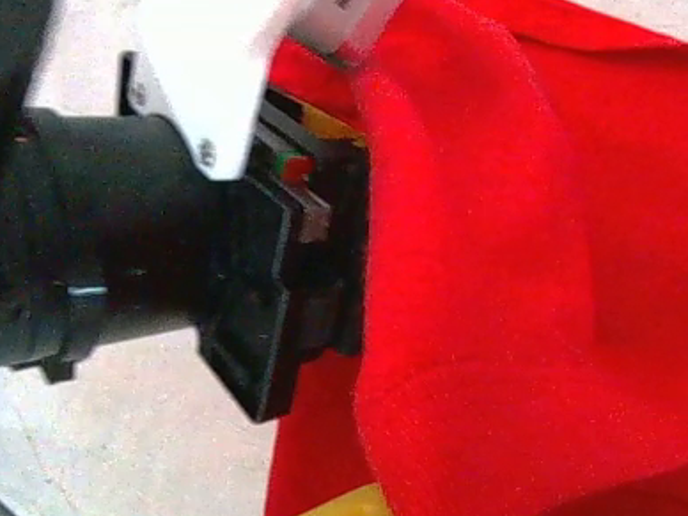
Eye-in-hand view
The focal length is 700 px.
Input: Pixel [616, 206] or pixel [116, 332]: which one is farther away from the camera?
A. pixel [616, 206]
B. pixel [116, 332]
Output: A. pixel [616, 206]
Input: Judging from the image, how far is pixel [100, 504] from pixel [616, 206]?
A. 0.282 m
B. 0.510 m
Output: A. 0.282 m
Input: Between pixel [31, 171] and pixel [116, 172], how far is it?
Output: 0.017 m.
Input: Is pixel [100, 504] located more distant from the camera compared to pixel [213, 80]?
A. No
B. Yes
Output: B. Yes
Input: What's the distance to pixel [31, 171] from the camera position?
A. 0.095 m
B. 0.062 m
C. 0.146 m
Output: C. 0.146 m
